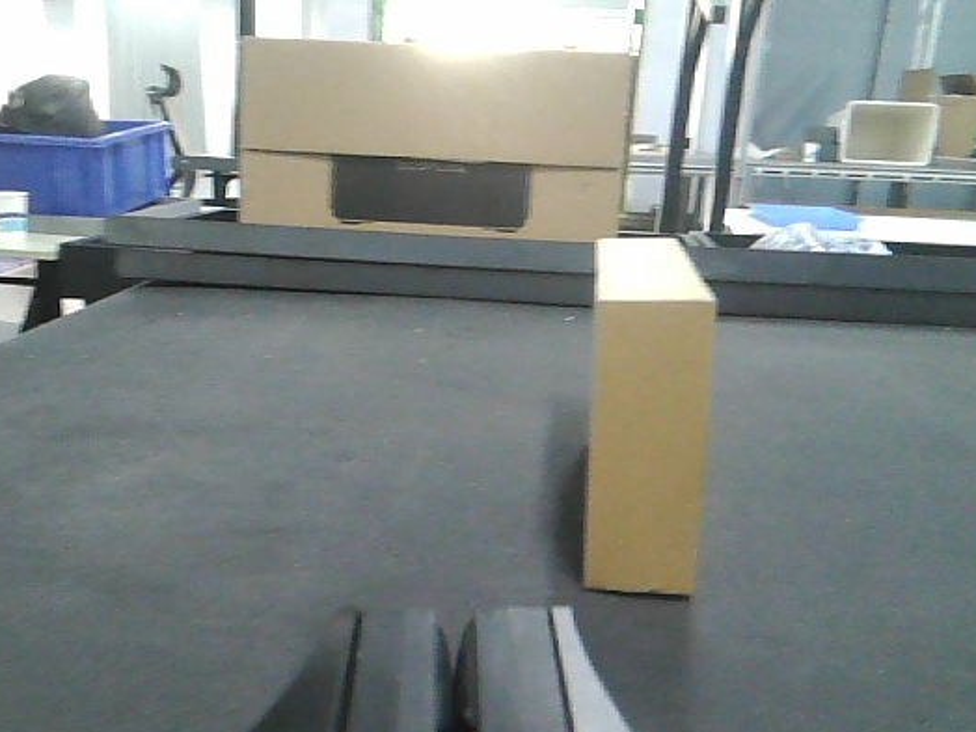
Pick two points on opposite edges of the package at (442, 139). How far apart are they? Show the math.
Actual size ≈ 49.7 cm
Endpoints: (240, 130), (624, 148)
Size in pixels = √((624 − 240)² + (148 − 130)²) = 384 px
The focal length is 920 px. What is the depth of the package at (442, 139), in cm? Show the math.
Depth = focal length × actual size / size in pixels = 920 × 49.7 / 384 = 119.1 cm
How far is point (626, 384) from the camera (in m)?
0.422
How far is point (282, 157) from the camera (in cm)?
122.3
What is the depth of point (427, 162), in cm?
119.9
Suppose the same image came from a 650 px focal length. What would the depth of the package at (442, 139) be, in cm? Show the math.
Depth = focal length × actual size / size in pixels = 650 × 49.7 / 384 = 84.1 cm
